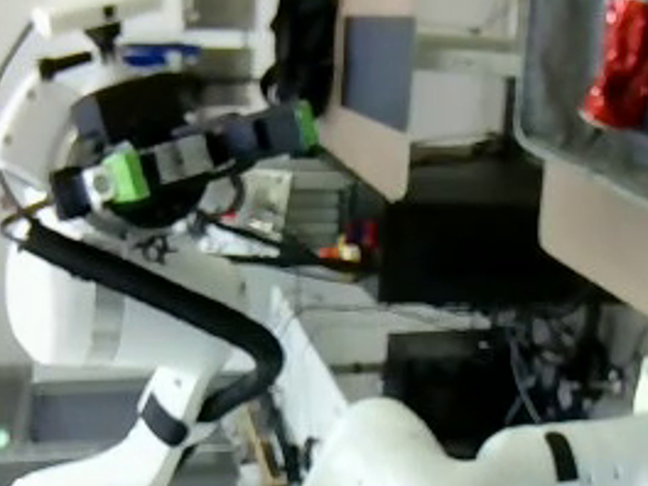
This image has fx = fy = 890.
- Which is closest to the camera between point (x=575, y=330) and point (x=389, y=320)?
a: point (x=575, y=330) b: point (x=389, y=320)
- a
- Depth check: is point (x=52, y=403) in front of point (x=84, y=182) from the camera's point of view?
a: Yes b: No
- b
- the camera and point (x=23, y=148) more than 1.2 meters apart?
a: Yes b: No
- b
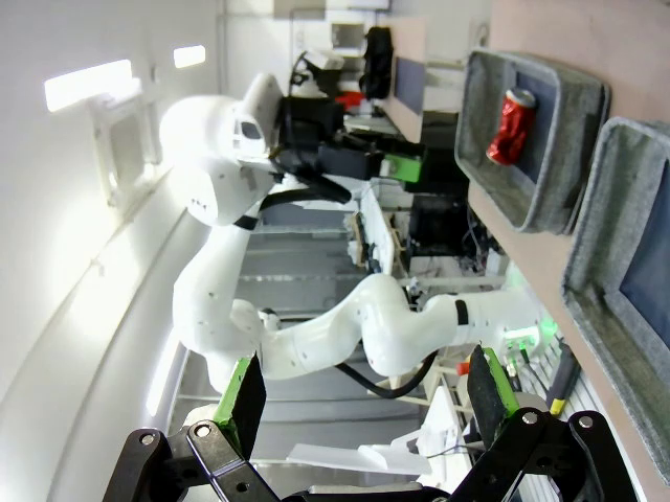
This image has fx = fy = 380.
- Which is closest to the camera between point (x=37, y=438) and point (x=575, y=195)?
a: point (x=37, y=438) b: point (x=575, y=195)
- b
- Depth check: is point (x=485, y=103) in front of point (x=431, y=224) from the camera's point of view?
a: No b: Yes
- b
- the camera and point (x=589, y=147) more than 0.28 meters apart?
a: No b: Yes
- b
